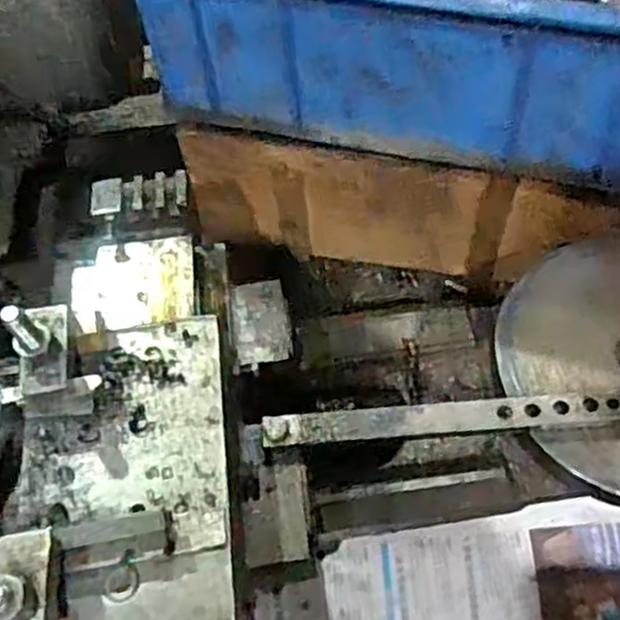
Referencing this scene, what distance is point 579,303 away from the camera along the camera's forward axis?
51.2cm

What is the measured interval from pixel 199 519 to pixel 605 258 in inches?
12.79

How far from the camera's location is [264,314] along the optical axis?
0.532m

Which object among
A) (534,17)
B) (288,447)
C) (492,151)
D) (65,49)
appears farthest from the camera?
(65,49)

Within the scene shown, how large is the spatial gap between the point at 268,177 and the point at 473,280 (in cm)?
21.4

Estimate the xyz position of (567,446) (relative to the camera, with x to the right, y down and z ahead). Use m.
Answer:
(0.163, 0.086, 0.471)

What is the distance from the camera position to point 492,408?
18.52 inches

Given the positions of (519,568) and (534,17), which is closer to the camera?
(534,17)

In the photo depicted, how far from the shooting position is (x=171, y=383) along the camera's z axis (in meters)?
0.448

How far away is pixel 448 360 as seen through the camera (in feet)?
1.759

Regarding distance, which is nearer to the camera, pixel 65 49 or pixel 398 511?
pixel 398 511

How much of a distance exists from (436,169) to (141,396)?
0.282 metres

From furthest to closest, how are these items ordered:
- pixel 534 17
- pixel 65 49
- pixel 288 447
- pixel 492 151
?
pixel 65 49 → pixel 492 151 → pixel 288 447 → pixel 534 17

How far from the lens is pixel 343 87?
0.515m

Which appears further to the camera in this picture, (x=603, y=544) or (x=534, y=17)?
(x=603, y=544)

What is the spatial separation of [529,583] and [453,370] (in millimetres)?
159

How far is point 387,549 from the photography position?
549mm

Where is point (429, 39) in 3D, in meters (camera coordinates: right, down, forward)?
(0.076, -0.171, 0.460)

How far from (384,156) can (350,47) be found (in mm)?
107

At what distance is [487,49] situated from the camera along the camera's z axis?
1.491 ft

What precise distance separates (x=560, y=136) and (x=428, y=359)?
181 millimetres

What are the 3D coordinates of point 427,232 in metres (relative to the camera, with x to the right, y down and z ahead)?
(0.104, -0.069, 0.653)

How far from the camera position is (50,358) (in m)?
0.417
